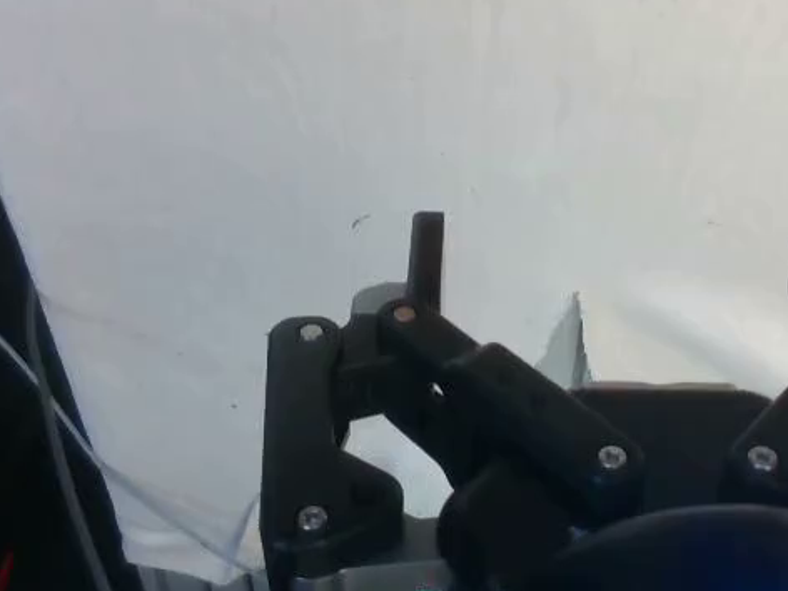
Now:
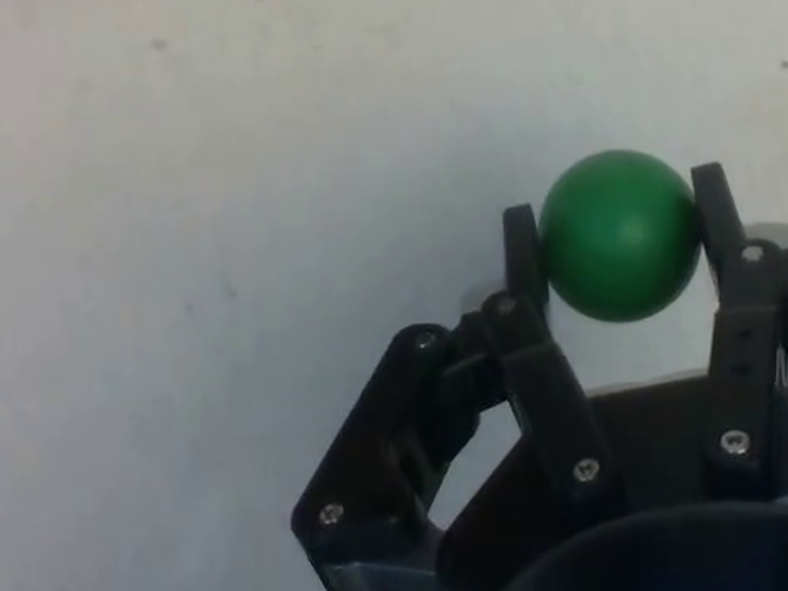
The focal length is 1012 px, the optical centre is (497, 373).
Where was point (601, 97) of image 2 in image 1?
out of view
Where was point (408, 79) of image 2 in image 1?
out of view
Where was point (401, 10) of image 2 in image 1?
out of view
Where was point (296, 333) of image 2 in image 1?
[705, 25]
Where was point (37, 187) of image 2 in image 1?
out of view
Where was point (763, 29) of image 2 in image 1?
out of view
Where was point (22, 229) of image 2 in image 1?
out of view
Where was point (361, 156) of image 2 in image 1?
out of view
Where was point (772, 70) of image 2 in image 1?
out of view
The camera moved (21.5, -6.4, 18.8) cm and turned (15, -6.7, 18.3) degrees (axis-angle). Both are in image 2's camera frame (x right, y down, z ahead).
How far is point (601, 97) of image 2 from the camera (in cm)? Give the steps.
In image 1: out of view, so can't triangulate
Depth by eye ≈ 35.2 cm
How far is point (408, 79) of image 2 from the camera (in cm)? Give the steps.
In image 1: out of view, so can't triangulate
Depth by eye ≈ 34.4 cm
